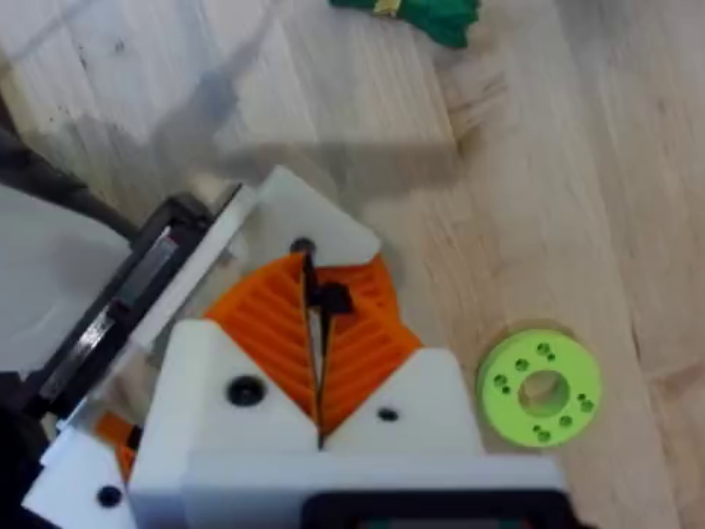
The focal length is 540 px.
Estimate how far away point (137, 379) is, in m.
0.401
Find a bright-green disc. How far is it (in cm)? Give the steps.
Pixel: (539, 419)
Edge pixels: (496, 346), (580, 430)
Size in pixels = sqrt((580 - 496)^2 + (430 - 346)^2) = 119 px
Physical size: about 9.1 cm
Distance = focal length * physical size / size in pixels = 540 * 9.1 / 119 = 41.3 cm
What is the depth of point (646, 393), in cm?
41.4
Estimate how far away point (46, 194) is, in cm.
19.2
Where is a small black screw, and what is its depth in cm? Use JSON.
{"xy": [246, 388], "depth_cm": 12.8}
